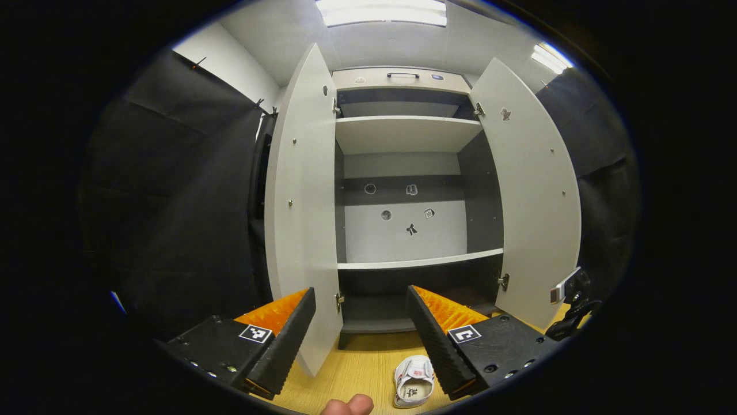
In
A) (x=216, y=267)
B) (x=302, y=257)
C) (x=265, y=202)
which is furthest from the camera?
(x=216, y=267)

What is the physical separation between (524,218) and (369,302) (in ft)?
1.81

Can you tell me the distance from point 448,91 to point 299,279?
76.3 cm

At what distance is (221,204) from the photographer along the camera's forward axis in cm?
67.4

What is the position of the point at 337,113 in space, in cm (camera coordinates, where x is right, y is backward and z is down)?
(-9.4, -50.4, -34.7)

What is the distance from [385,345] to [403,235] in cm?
45.4

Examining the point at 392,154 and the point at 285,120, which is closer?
the point at 285,120

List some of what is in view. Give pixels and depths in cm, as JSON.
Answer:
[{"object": "cabinet", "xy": [403, 262], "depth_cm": 41.4}]

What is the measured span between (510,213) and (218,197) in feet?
3.63

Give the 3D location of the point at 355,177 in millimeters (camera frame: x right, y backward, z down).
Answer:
(-43, -693, -145)

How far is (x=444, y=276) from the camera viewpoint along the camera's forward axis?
2.132 ft

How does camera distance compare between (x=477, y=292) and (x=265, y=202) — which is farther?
(x=477, y=292)

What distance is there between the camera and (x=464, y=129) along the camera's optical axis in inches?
19.30

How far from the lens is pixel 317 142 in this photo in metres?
0.34

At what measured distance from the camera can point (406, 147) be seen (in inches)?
25.61

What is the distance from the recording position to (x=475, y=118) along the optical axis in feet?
1.56

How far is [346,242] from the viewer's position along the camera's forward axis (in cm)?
68.1

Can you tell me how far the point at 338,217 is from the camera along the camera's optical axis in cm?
53.2
